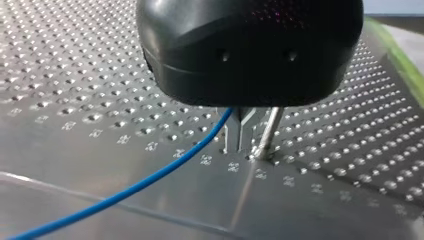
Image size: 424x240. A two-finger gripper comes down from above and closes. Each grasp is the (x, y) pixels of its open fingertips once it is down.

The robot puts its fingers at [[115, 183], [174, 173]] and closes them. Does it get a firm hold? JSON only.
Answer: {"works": false, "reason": "slips"}

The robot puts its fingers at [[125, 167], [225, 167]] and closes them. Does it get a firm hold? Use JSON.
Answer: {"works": true}

